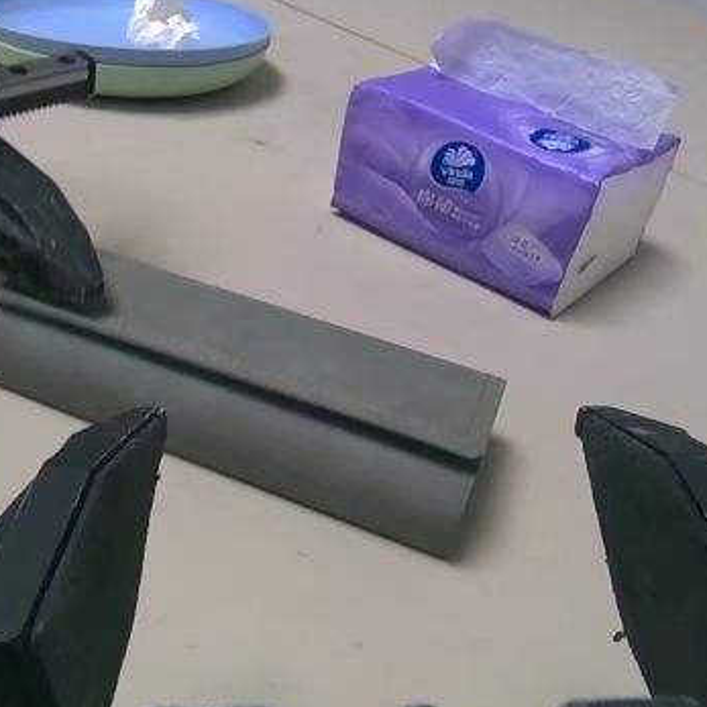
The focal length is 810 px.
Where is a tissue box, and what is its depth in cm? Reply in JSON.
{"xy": [530, 204], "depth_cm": 31.7}
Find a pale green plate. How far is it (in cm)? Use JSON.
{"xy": [119, 82], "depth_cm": 45.7}
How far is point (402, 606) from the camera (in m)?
0.203
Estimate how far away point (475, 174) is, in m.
0.328
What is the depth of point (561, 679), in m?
0.192
